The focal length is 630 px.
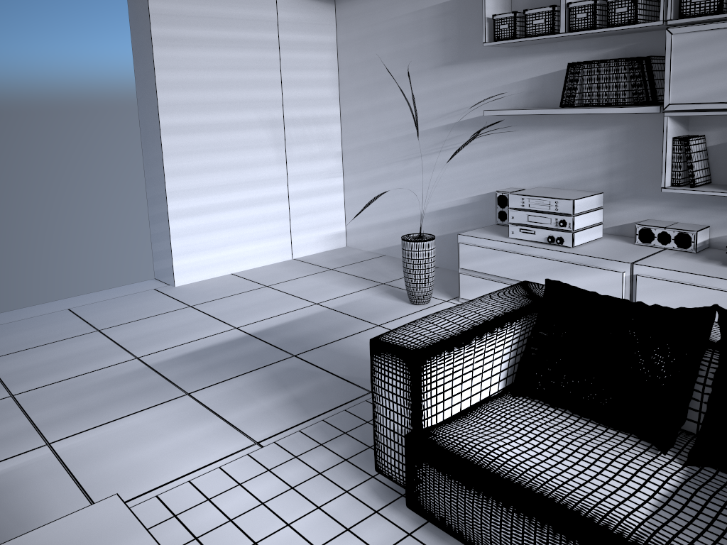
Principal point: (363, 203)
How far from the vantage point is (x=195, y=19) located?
4585mm

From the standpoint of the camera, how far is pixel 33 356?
3440 mm

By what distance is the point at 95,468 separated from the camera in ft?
7.66

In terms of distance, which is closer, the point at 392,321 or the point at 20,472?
the point at 20,472

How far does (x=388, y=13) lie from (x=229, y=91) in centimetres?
139

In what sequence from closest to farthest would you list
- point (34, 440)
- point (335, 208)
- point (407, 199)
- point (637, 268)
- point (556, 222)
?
point (34, 440) < point (637, 268) < point (556, 222) < point (407, 199) < point (335, 208)

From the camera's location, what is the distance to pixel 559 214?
11.5 ft

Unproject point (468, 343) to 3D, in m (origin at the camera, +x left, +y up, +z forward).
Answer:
(-0.34, -0.46, 2.04)

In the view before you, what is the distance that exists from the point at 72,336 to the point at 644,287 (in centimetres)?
320

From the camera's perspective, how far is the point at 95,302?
4370 mm

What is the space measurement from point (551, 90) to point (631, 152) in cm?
64

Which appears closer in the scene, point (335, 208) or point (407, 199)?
point (407, 199)

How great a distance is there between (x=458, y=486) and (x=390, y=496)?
452 mm

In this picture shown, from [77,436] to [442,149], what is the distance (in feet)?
10.2

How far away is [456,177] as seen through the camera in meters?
4.65

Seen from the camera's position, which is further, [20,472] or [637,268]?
[637,268]

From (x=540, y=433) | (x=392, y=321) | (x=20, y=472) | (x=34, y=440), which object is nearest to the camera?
(x=540, y=433)

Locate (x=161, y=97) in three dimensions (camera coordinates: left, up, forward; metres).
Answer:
(1.44, 0.75, 4.47)

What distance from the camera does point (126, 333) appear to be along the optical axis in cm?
373

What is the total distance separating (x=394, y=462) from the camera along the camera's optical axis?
6.62ft

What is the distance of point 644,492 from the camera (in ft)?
5.18

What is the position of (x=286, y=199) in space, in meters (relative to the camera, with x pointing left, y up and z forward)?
(0.65, 0.03, 5.27)

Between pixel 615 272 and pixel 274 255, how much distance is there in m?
2.88
